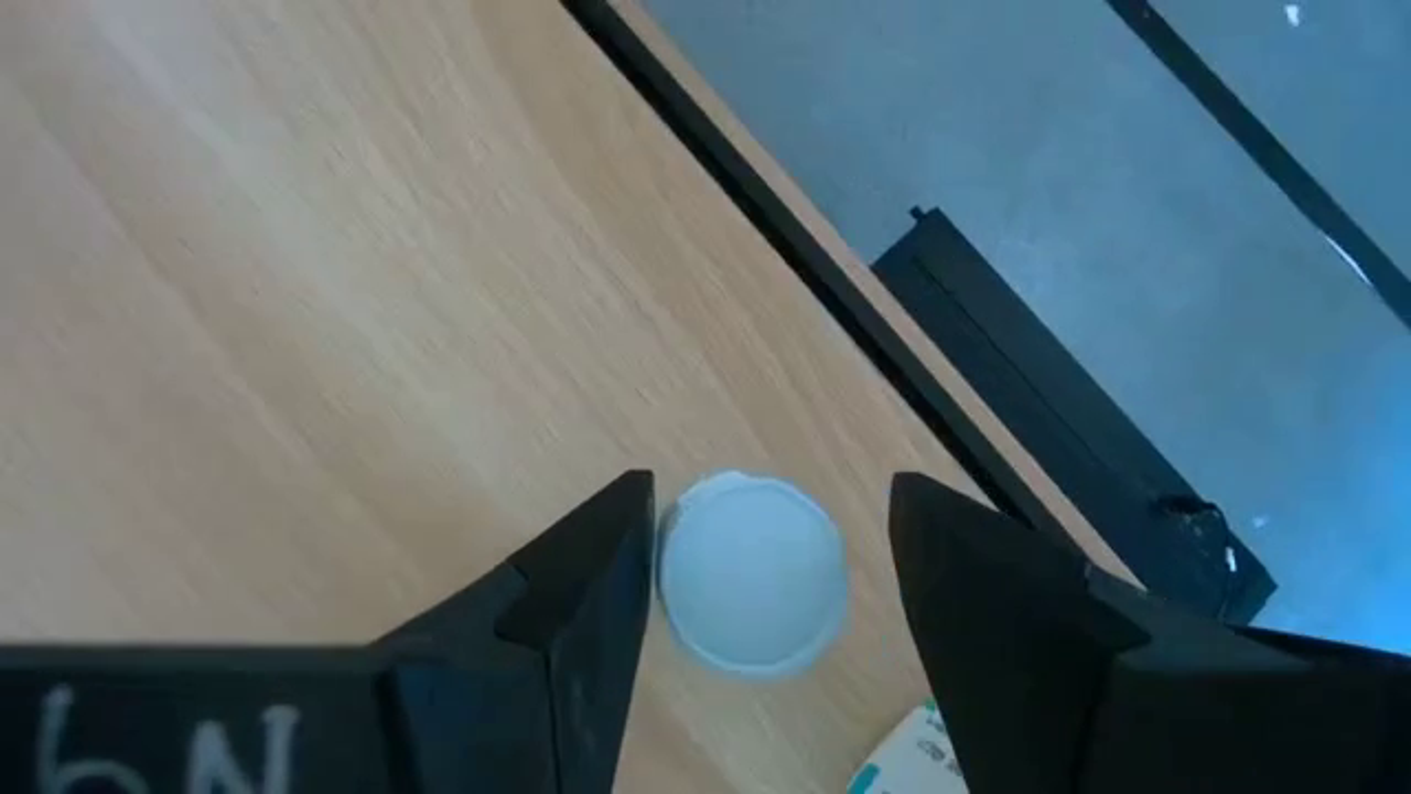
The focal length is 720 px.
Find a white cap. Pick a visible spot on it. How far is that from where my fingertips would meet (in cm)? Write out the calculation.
Where the fingertips would meet: at (775, 515), depth ≈ 10.9 cm
White cap: at (752, 567), depth ≈ 9.5 cm
Ahead = object depth − fingertip depth = 9.5 − 10.9 = -1.4 cm
Right of the fingertips ≈ -0.4 cm
Down from the fingertips ≈ 0.5 cm
Total distance = √(ahead² + right² + down²) = √((-1.4)² + (-0.4)² + 0.5²) = 1.5 cm
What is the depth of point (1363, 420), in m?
1.197
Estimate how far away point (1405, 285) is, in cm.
126.5
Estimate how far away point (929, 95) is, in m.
1.174
